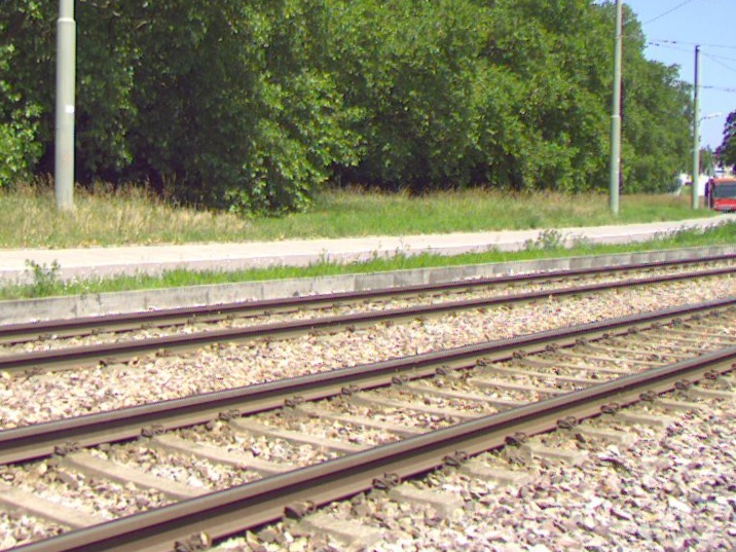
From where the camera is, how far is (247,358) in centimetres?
795

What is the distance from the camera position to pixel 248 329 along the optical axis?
8821 millimetres

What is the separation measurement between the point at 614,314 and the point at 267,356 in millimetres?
5780

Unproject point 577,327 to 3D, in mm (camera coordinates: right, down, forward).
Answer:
(1884, 446, 10448)

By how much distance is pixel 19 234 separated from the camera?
1573 centimetres

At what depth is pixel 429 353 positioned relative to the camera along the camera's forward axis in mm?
8224

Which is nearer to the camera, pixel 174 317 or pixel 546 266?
pixel 174 317

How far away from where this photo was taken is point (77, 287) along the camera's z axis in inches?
404

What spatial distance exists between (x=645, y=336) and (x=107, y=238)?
30.0ft

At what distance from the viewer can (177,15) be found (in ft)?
83.7

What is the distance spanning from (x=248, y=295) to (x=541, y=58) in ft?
173

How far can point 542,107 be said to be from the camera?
2831 inches

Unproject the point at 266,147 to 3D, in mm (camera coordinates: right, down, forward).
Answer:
(-3136, -3866, 32242)

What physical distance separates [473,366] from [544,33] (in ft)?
184

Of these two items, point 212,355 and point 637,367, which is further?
point 637,367

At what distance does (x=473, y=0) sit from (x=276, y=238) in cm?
4721

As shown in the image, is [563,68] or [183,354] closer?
[183,354]

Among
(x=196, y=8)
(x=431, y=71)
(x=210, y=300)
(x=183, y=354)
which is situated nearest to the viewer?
(x=183, y=354)

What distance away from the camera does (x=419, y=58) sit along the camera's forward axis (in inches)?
2123

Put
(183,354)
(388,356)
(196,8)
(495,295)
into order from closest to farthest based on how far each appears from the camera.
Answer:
(183,354), (388,356), (495,295), (196,8)

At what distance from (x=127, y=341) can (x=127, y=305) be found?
1864mm

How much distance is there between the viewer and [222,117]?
27.7 m

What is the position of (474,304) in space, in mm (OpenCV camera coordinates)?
(1118, 297, 12060)
